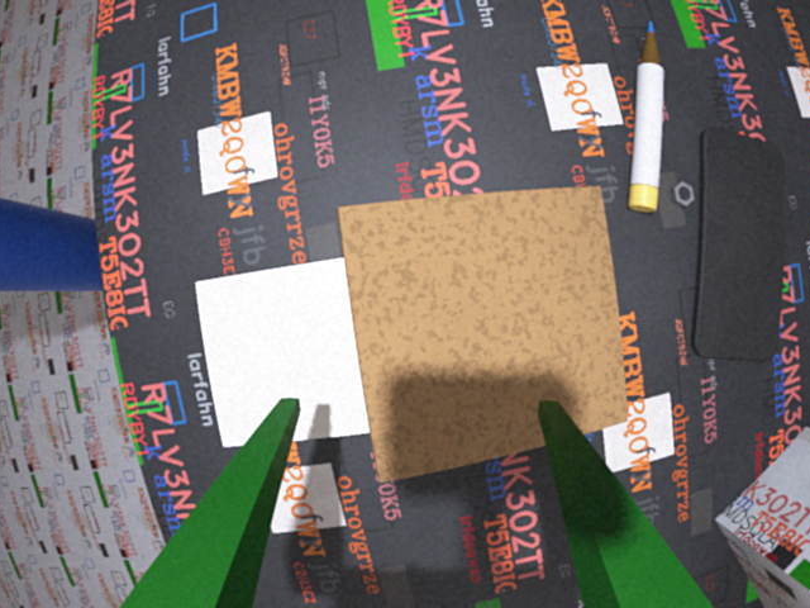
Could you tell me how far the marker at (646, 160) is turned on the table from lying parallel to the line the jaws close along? 82°
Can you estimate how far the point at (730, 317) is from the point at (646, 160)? 0.11 m
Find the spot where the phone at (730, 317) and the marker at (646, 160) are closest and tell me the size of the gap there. 0.03 m
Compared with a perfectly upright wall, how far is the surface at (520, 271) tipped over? 78°
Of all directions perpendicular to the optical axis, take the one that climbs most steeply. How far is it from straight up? 88°
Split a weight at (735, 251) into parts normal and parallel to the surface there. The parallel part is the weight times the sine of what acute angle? 0°
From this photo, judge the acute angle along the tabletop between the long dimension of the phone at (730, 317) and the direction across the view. 85°
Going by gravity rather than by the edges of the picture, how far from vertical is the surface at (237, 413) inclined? 90°
